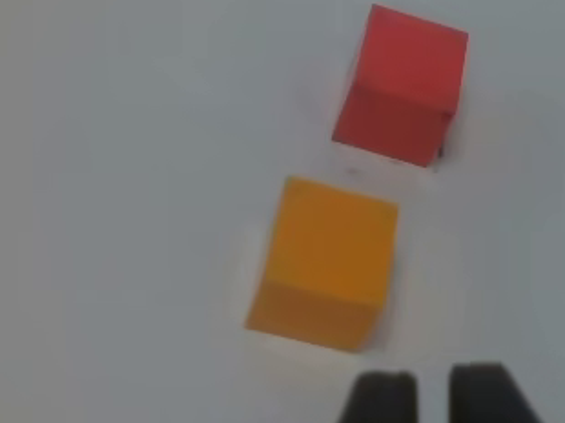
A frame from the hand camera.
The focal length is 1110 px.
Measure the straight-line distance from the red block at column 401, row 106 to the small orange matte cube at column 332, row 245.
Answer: Straight line: 70 mm.
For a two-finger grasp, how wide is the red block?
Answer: Roughly 40 mm.
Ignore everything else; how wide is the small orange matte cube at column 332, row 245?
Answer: Around 39 mm across.
